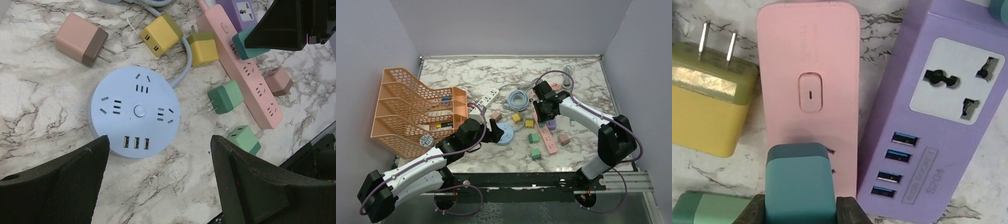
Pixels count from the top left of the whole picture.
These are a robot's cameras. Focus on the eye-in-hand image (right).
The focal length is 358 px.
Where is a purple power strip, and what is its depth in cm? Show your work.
Location: (945, 99)
Endpoints: (901, 219), (976, 4)
Size in pixels = √((976 − 901)² + (219 − 4)²) = 228 px
Physical size ≈ 10.9 cm
Distance = focal length × physical size ÷ size in pixels = 358 × 10.9 ÷ 228 = 17.1 cm
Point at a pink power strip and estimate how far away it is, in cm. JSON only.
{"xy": [809, 66], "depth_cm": 15.6}
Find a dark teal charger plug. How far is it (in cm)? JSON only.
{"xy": [799, 177], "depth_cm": 13.6}
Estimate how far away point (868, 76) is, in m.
0.19
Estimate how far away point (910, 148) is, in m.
0.17
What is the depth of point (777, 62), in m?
0.15
